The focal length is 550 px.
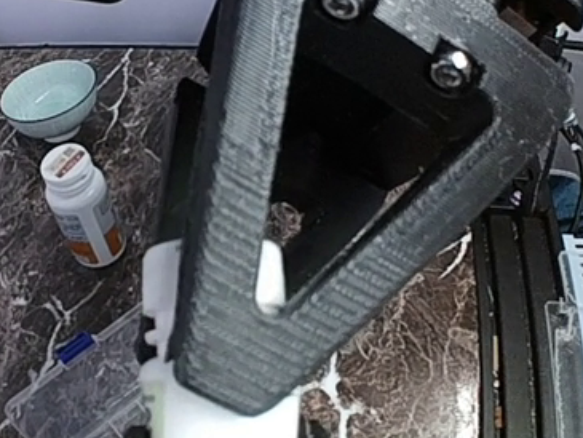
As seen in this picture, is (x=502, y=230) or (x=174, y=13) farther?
(x=174, y=13)

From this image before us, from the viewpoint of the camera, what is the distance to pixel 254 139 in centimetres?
7.7

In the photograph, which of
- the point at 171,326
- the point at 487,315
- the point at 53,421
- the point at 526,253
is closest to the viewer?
the point at 171,326

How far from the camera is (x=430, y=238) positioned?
0.085 metres

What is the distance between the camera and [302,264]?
14.0 cm

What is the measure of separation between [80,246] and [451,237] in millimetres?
398

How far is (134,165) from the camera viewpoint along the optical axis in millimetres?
535

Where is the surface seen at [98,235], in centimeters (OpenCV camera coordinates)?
(-15.6, 1.5, 42.5)

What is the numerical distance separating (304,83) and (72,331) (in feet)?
1.171

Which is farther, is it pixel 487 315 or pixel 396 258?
pixel 487 315

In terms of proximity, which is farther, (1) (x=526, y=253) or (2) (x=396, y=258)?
(1) (x=526, y=253)

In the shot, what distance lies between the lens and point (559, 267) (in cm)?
44.1

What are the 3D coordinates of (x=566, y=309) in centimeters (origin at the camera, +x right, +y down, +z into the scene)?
(22.5, 7.7, 41.0)

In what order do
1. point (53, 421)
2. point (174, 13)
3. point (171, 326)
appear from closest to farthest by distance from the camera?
point (171, 326)
point (53, 421)
point (174, 13)

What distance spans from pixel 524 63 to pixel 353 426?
32.9 cm

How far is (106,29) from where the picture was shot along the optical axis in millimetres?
734

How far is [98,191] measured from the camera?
15.94 inches

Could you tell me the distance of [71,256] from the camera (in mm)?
462

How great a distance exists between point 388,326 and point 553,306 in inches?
5.54

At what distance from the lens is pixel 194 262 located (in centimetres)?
7.6

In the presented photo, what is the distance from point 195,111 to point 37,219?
16.17 inches

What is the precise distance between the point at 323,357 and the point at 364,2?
0.055 metres

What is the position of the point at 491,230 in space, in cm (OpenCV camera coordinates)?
(17.8, 1.3, 47.0)
